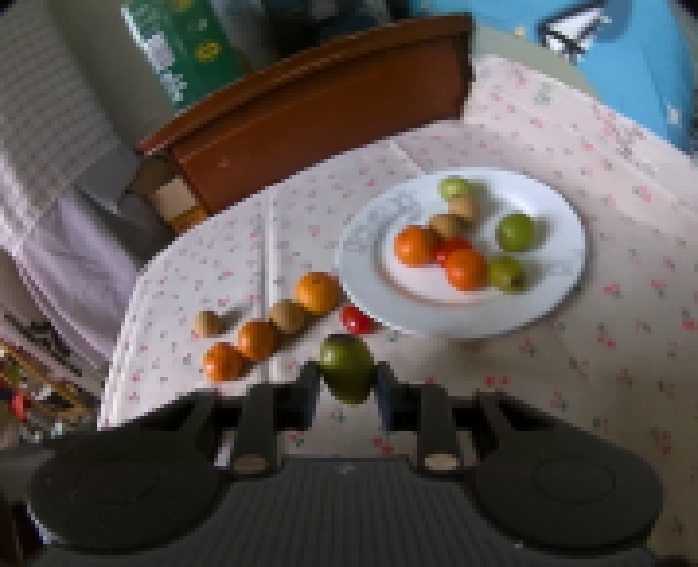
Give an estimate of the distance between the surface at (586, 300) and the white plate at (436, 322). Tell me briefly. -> That's roughly 11.0 cm.
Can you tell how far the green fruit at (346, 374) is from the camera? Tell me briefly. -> I'd estimate 13.4 cm.
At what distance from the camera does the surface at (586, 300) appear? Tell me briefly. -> It's 17.8 cm away.
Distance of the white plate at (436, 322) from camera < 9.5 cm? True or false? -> False.
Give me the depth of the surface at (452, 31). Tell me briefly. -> Close to 31.3 cm.
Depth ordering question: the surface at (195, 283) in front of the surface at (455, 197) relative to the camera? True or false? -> False.
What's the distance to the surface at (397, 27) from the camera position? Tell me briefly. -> It's 30.6 cm away.
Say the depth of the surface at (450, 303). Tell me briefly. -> 21.6 cm.
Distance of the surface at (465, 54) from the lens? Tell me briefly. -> 35.1 cm from the camera.
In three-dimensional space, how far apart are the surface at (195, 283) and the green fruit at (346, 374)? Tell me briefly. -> About 29.8 cm apart.
